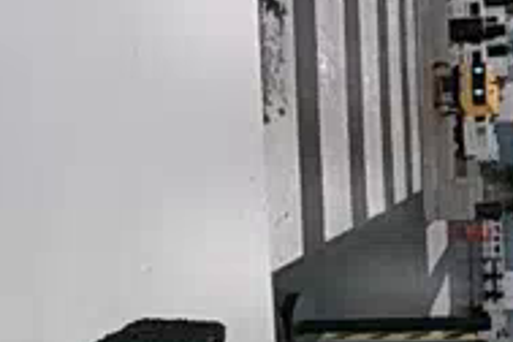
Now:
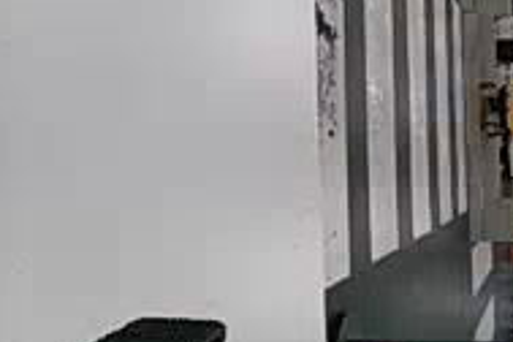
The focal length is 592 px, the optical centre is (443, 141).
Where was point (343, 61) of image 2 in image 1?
[292, 38]
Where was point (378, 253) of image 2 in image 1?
[332, 233]
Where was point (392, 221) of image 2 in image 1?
[345, 200]
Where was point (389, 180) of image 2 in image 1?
[342, 159]
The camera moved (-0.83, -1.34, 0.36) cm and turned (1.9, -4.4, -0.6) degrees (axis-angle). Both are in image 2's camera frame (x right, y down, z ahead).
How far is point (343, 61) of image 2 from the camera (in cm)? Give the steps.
In image 1: (292, 38)
Lens distortion: small
Without the rotation = (292, 38) rotated by (-1.9, 4.4, 0.6) degrees = (341, 58)
Parallax in y = 58 - 61 = -3 px, too small to triangulate
Estimated depth ≈ 285.3 cm
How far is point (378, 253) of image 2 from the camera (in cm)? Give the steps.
In image 1: (332, 233)
Lens distortion: small
Without the rotation = (332, 233) rotated by (-1.9, 4.4, 0.6) degrees = (377, 251)
Parallax in y = 251 - 253 = -2 px, too small to triangulate
Estimated depth ≈ 328.9 cm
